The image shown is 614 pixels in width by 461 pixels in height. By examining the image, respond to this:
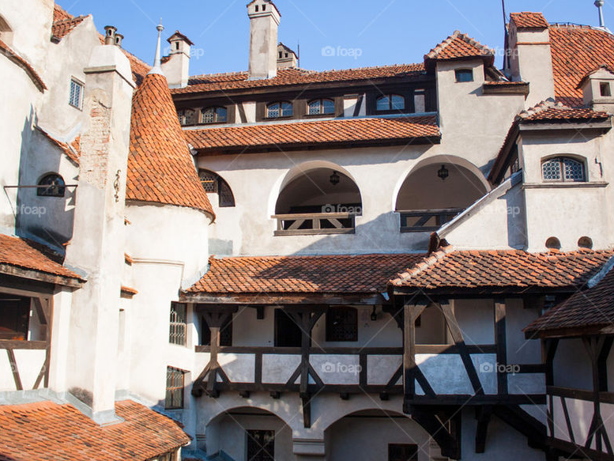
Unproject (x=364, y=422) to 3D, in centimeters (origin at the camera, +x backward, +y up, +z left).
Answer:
(-1710, -487, -146)

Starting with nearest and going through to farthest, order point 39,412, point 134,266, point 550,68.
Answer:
point 39,412 → point 134,266 → point 550,68

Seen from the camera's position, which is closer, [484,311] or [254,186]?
[484,311]

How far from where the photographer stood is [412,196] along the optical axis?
20442 mm

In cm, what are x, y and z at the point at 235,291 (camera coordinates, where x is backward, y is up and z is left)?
(-1564, -140, 166)

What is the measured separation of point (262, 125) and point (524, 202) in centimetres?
814

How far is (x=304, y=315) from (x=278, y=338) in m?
1.94

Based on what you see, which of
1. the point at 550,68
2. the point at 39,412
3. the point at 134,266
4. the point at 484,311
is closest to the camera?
the point at 39,412

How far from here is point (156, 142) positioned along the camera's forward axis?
16.7 m

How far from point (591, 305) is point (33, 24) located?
506 inches

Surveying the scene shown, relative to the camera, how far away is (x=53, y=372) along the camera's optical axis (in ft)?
39.6

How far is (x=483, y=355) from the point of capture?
41.6 ft

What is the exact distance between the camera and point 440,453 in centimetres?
1496

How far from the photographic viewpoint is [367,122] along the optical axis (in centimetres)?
1824

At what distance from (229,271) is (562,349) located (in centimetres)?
799

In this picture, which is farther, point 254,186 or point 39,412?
point 254,186

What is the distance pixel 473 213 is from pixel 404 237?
3.64 m

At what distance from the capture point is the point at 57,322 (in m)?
12.2

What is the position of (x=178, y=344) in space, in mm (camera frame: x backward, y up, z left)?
(-16086, -2693, 3046)

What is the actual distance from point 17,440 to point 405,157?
1140 cm

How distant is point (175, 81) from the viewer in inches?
878

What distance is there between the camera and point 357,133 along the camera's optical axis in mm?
17737

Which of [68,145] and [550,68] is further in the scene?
[550,68]
